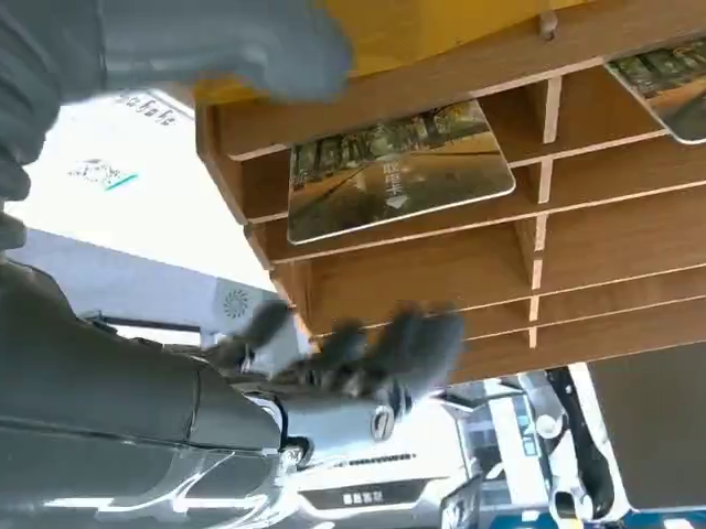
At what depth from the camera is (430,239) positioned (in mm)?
228

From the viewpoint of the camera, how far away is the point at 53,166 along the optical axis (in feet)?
0.676

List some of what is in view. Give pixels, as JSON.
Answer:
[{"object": "brown wooden slotted box", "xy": [544, 254]}]

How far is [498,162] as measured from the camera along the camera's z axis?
0.117 meters

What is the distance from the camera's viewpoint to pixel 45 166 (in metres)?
0.205

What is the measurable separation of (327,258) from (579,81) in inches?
5.07

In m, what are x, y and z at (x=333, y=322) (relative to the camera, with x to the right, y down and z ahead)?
(-0.009, 0.027, 0.221)

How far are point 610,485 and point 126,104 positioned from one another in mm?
2060

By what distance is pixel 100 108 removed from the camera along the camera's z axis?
174mm

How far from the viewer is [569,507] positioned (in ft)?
5.510

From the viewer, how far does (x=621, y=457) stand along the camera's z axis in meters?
0.287

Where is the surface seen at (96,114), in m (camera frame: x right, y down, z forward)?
(-0.096, -0.056, 0.177)

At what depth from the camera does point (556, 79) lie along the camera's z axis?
13.6 centimetres

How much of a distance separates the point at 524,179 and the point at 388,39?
0.240ft
